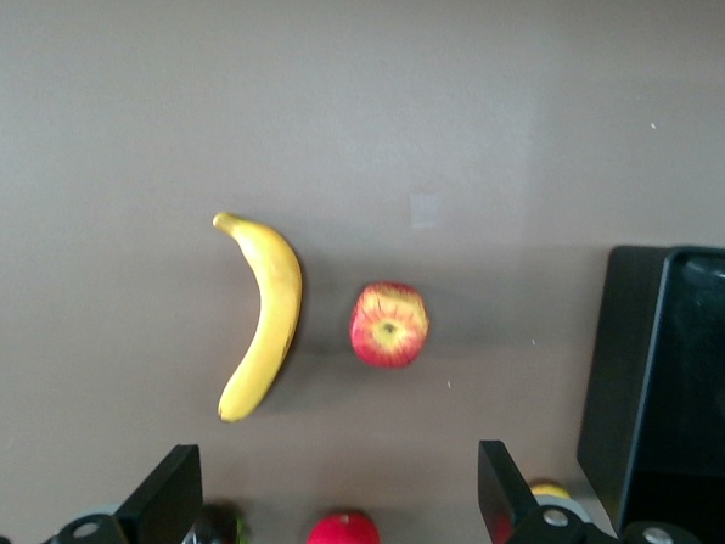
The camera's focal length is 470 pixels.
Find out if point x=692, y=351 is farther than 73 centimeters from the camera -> No.
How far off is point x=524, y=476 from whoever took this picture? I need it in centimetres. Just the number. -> 46.8
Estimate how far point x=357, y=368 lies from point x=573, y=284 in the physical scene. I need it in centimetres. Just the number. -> 22.0
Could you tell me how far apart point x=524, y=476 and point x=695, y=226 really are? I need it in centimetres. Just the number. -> 29.0
